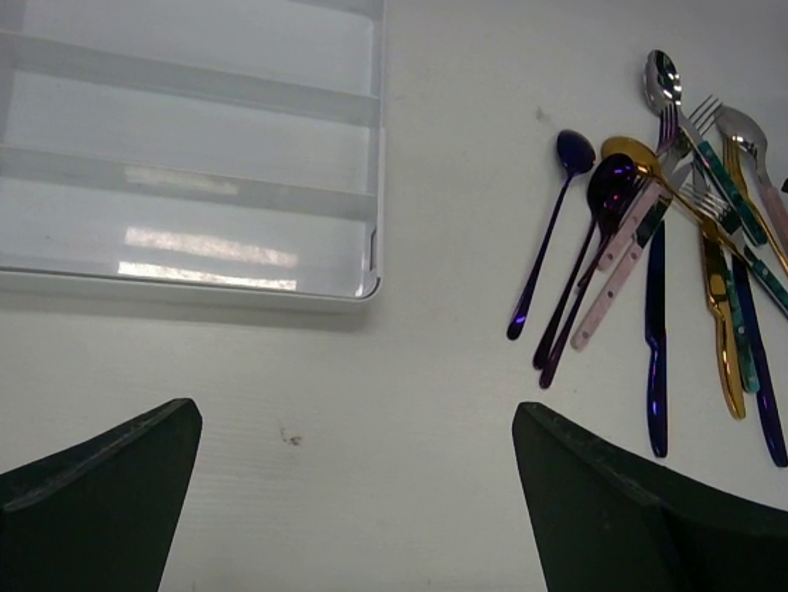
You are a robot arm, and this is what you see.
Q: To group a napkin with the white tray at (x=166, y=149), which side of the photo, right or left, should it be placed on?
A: left
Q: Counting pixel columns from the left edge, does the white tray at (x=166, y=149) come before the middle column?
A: yes
